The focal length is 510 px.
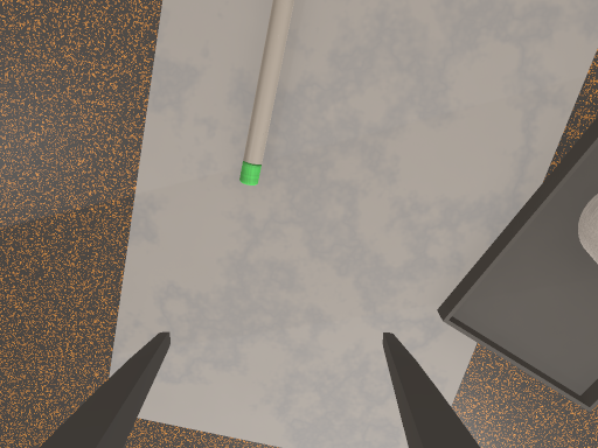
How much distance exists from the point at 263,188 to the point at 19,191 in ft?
0.513

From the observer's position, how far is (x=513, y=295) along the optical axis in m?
0.336

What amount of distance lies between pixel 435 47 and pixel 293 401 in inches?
10.16

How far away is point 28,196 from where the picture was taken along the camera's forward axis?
1.064ft

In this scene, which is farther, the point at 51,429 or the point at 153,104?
the point at 51,429

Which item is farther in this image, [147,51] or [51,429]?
[51,429]

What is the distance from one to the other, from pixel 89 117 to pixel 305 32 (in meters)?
0.140

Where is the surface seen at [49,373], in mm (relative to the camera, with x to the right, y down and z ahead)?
(-181, 109, 367)

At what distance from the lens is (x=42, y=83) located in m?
0.302

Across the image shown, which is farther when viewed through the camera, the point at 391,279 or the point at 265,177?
the point at 391,279

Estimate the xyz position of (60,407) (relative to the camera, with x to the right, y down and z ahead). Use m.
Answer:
(-0.178, 0.137, 0.376)

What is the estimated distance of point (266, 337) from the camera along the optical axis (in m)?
0.353

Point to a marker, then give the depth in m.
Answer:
(266, 90), 0.288 m

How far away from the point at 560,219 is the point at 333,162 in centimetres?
14.8

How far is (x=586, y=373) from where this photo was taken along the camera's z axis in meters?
0.354

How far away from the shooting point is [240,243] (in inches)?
13.02

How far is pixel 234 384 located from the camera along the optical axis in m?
0.366

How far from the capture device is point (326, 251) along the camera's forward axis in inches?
13.05
